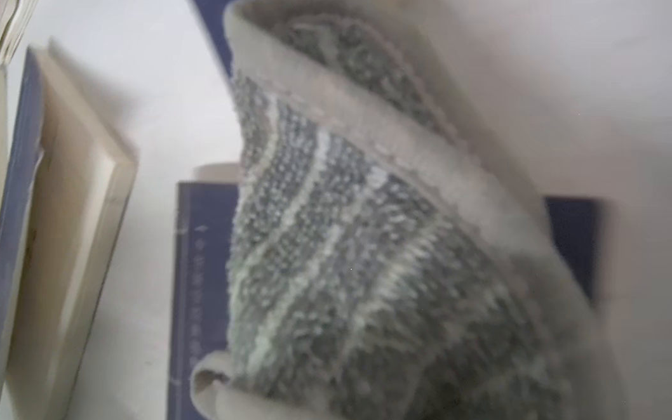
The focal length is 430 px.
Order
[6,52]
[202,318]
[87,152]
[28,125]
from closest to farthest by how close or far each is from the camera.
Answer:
[202,318] → [87,152] → [28,125] → [6,52]

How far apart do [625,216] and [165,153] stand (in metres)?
0.142

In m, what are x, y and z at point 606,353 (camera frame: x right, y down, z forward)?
(0.044, 0.022, 0.070)

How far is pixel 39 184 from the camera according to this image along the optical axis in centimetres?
21.9

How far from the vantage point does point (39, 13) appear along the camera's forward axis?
9.57 inches

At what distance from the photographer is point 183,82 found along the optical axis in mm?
151

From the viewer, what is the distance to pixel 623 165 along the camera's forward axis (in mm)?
72

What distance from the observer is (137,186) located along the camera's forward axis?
0.555 feet

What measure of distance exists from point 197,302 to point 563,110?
11.8cm

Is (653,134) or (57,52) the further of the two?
(57,52)

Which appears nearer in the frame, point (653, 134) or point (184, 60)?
point (653, 134)

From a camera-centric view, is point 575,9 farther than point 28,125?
No

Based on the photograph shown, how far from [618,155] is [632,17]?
0.021 m

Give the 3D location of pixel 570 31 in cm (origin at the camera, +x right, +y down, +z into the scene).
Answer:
(4.1, -2.9, 7.6)

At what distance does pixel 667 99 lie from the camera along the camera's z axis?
68 mm

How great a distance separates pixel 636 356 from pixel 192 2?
152mm

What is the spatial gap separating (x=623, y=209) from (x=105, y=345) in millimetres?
198

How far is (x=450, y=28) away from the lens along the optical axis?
0.291 feet

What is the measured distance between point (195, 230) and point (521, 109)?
0.105 metres

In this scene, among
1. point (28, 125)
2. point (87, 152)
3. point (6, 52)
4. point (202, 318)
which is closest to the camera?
point (202, 318)

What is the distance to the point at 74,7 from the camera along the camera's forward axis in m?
0.210

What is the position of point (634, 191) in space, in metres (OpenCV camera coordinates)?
(0.048, -0.003, 0.071)

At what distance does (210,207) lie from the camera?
13.8 cm
